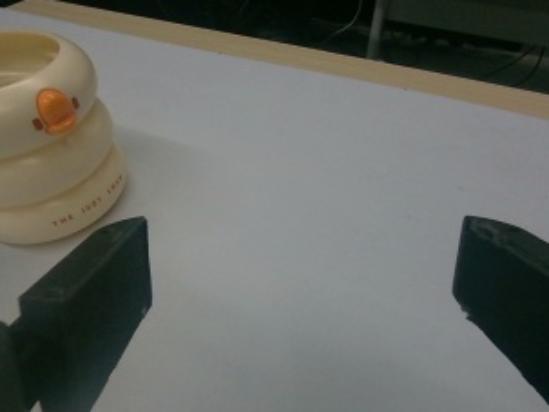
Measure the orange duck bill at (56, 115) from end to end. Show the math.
Real size ≈ 2.1 cm
Edges: (56, 89), (56, 133)
Apparent size = 133 − 89 = 44 px
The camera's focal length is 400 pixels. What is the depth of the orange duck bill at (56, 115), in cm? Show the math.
Depth = focal length × real size / apparent size = 400 × 2.1 / 44 = 19.1 cm
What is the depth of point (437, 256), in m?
0.24
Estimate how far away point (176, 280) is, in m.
0.23
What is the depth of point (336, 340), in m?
0.20
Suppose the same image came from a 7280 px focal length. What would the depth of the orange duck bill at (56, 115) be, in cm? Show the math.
Depth = focal length × real size / apparent size = 7280 × 2.1 / 44 = 347.5 cm
